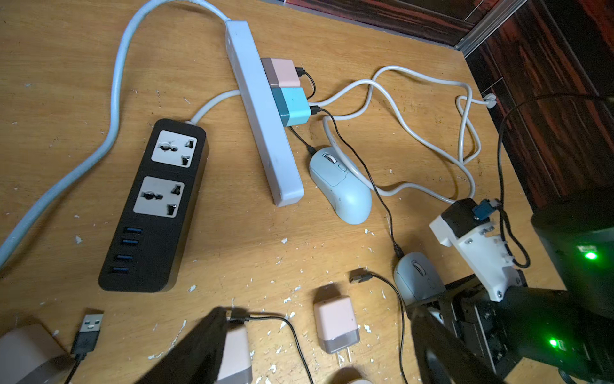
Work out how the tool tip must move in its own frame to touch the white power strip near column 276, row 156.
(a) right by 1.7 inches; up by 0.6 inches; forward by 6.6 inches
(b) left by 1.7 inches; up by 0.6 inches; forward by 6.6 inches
(b)
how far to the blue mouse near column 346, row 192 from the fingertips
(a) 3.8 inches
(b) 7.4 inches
(b)
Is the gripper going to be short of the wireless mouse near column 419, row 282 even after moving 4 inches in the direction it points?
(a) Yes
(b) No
(a)
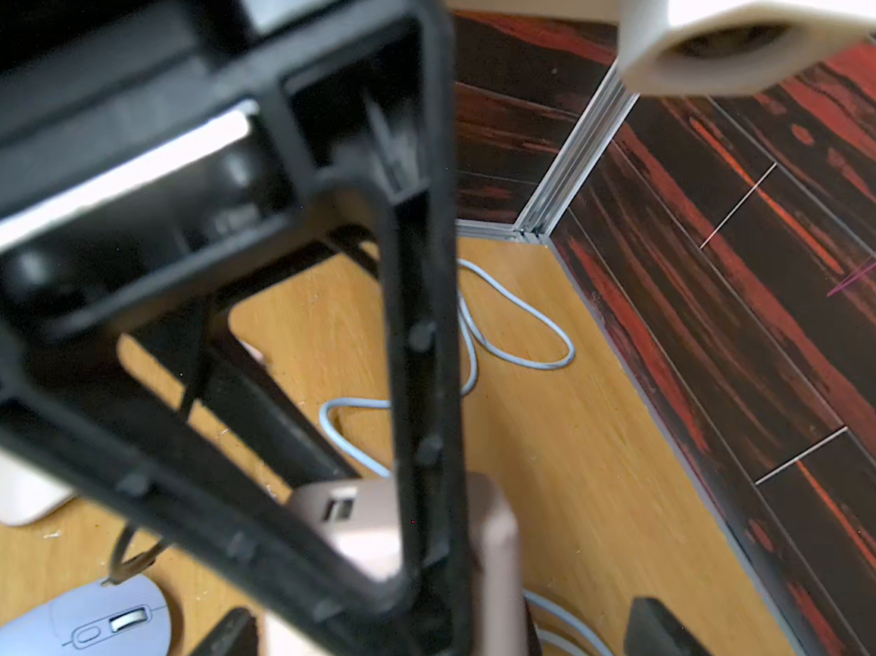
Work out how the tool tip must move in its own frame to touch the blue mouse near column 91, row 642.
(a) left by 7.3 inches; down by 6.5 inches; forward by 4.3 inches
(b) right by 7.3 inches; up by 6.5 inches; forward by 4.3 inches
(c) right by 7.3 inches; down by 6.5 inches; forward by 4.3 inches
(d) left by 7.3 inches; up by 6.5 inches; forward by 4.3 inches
(a)
